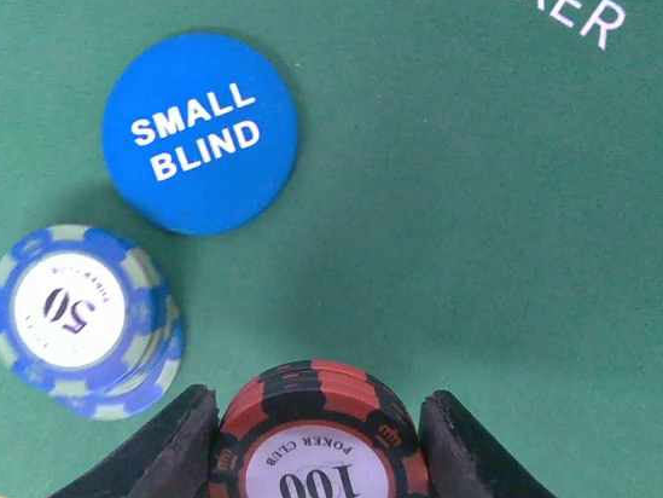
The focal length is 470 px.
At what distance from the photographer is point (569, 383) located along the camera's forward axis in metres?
0.120

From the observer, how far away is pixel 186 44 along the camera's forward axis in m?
0.112

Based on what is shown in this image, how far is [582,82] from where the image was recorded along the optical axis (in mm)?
116

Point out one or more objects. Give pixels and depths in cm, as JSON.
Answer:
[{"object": "blue SMALL BLIND disc", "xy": [198, 131], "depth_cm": 11.3}]

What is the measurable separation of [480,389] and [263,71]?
3.73 inches

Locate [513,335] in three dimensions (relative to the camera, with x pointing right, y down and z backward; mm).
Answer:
(46, 22, -119)

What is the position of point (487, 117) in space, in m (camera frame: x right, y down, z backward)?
(0.038, -0.032, -0.117)

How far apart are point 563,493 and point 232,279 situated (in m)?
0.100

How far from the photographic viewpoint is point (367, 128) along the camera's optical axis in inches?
4.61

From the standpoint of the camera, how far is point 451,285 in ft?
0.391

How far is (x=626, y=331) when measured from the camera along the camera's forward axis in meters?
0.119

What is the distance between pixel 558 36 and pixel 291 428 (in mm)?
109

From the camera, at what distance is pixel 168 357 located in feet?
0.383

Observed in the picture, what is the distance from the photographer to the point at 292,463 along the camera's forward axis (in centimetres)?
8.2

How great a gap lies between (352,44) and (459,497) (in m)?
0.100
